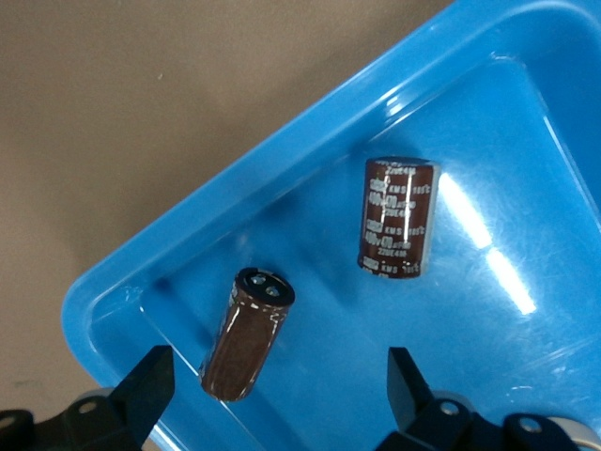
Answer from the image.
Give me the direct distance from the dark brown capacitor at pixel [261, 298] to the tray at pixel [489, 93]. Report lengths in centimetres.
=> 12.7
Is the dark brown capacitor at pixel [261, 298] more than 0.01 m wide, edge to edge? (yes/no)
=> Yes
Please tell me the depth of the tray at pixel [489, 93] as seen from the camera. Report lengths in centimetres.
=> 14.7
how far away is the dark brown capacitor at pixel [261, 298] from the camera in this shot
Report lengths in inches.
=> 6.3
